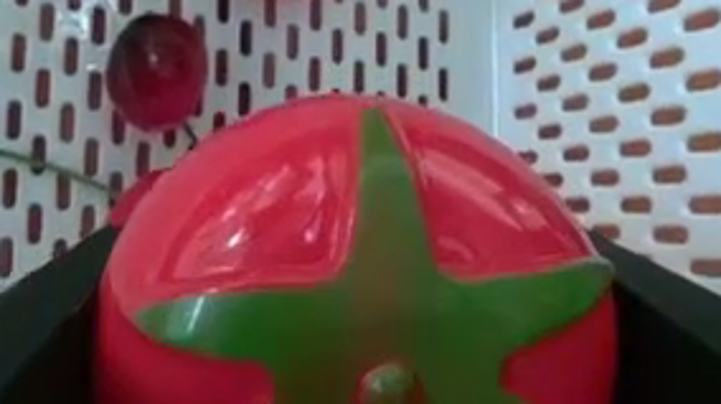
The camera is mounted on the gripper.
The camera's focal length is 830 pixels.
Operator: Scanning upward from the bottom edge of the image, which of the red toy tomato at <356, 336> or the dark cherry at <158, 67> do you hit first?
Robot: the red toy tomato
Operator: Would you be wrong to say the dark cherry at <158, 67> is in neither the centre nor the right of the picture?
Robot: no
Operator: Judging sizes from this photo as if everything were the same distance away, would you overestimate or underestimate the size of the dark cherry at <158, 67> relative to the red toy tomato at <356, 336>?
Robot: underestimate
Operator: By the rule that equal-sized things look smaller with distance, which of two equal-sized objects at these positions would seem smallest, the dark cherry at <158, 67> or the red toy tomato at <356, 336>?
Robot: the dark cherry
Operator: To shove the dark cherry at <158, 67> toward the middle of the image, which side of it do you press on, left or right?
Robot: left
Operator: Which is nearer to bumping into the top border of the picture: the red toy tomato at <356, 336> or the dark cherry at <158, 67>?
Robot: the dark cherry
